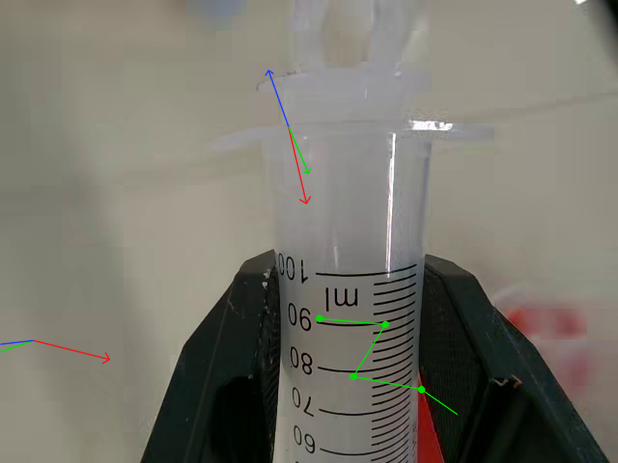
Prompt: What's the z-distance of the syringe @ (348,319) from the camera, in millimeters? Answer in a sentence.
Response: The distance from the camera to the syringe @ (348,319) comes out to 78 mm.

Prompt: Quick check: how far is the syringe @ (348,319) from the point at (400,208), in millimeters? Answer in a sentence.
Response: The Euclidean distance from the syringe @ (348,319) to the point at (400,208) measures 25 mm.

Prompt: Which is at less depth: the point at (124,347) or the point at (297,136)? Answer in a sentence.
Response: Looking at the point at (124,347) and the point at (297,136), the camera sits closer to the point at (297,136).

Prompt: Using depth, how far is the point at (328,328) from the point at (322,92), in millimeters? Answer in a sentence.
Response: The distance separating the point at (328,328) and the point at (322,92) is roughly 49 mm.

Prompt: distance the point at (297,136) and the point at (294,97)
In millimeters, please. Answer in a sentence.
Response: Measured in 3D, the distance from the point at (297,136) to the point at (294,97) is 11 mm.

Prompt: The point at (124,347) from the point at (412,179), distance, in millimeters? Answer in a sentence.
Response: The estimated distance from the point at (412,179) to the point at (124,347) is 149 mm.

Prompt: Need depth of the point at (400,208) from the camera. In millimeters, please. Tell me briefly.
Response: The depth of the point at (400,208) is 76 mm.

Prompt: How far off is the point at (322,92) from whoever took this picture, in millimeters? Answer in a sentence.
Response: From where the picture was taken, the point at (322,92) is about 78 mm away.

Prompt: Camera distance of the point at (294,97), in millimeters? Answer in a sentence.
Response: Relative to the camera, the point at (294,97) sits at a depth of 80 mm.

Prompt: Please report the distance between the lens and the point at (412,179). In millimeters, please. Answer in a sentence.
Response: In camera coordinates, the point at (412,179) has a depth of 77 mm.

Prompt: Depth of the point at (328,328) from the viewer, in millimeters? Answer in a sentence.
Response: Looking through the camera, the point at (328,328) is about 79 mm away.

